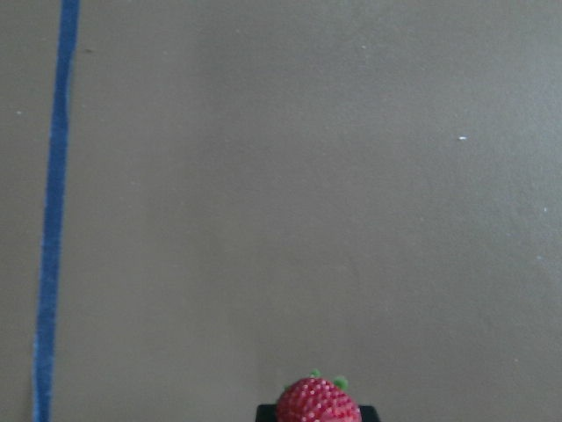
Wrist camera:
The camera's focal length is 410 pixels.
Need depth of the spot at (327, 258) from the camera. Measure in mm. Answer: 179 millimetres
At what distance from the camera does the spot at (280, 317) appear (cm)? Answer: 17.9 centimetres
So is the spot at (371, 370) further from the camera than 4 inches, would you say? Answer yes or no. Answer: yes
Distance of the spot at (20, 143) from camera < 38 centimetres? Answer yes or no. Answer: yes
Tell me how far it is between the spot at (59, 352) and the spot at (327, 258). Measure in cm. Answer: 13.2 centimetres
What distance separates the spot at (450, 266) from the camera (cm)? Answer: 17.4 centimetres
